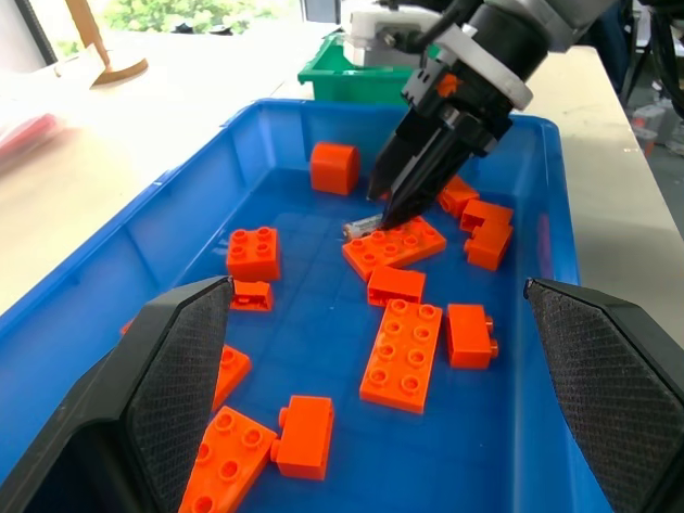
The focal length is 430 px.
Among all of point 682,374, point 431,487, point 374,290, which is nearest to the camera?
point 682,374

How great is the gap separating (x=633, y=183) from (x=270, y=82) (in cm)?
43.0

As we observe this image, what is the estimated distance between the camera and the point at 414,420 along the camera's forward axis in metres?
0.200

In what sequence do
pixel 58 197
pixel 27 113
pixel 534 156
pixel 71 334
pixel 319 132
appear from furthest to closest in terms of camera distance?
pixel 27 113, pixel 58 197, pixel 319 132, pixel 534 156, pixel 71 334

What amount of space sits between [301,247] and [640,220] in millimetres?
247

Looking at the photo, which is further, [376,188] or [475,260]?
[376,188]

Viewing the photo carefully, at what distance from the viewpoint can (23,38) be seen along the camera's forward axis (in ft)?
2.396

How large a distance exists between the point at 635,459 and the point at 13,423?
0.740 feet

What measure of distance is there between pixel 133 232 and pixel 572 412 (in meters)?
0.229

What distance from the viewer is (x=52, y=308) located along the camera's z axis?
19.8cm

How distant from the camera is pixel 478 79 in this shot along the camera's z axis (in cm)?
22.2

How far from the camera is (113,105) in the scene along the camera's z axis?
1.796 ft

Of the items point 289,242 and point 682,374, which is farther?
point 289,242

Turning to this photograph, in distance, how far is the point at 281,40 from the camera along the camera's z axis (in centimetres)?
69.1

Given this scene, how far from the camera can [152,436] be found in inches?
2.40

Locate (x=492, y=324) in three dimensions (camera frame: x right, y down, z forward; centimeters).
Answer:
(7.8, 3.5, 21.9)

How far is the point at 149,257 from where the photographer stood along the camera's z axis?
0.825 ft

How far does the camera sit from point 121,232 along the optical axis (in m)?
0.230

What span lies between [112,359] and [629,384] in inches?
3.17

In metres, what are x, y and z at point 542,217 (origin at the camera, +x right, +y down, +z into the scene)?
(0.110, -0.021, 0.232)

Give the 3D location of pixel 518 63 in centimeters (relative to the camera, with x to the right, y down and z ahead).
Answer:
(9.5, -10.4, 22.8)

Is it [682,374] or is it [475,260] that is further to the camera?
[475,260]

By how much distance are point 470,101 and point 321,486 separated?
202 millimetres
